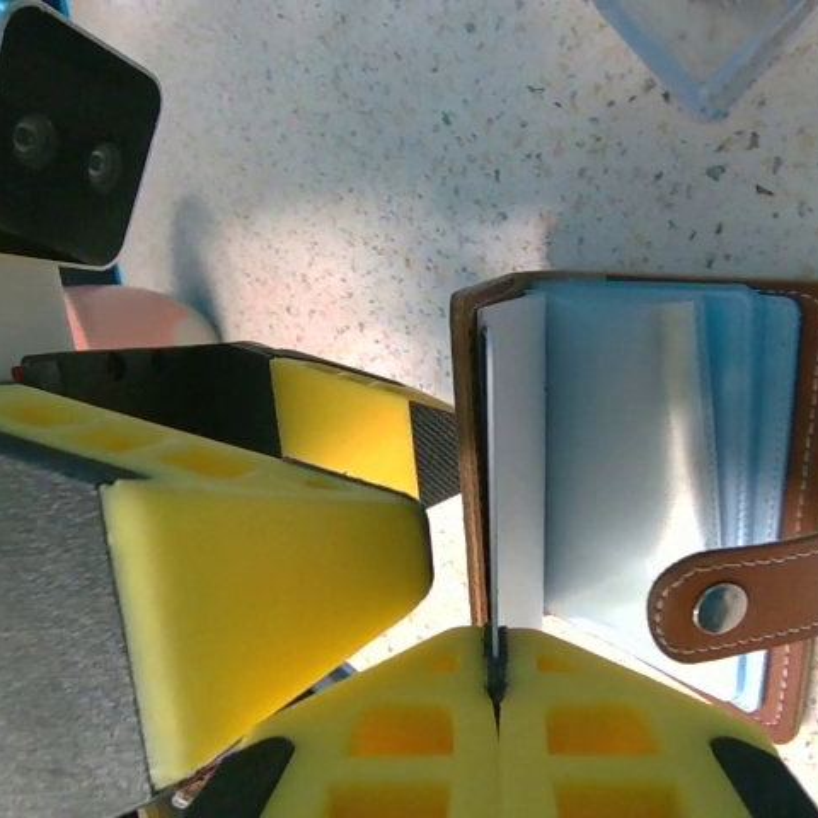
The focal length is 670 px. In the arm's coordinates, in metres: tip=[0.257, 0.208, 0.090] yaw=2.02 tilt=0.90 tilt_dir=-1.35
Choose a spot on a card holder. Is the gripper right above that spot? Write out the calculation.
Card holder: at (796, 578)
Where the gripper would land: (657, 580)
Gap right in the image ≈ 0.014 m
Gap up in the image ≈ 0.000 m
Image right, in the arm's axes = (cos(yaw), sin(yaw)) = (cos(2.02), sin(2.02)) = (-0.434, 0.901)
Image up, in the arm's axes = (-sin(yaw), cos(yaw)) = (-0.901, -0.434)
Move = gap right × image right + gap up × image up = 0.014 × (-0.434, 0.901) + 0.000 × (-0.901, -0.434) = (-0.006, 0.013) m
New position = tip + move = (0.257, 0.208) + (-0.006, 0.013) = (0.251, 0.221) m
Distance to move = √((-0.006)² + 0.013²) = 0.014 m
Lined up (within 0.02 m)? 0.014 < 0.02, so yes
